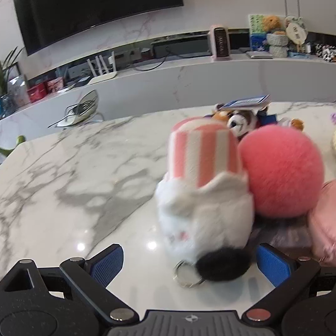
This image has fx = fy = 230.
1. Does the pink-striped hat at x=204, y=150 fit in 7 cm of space side to side?
Yes.
2. which is deeper the pink-striped hat at x=204, y=150 or the marble table at x=65, y=182
Reply in plain English.
The marble table is the more distant one.
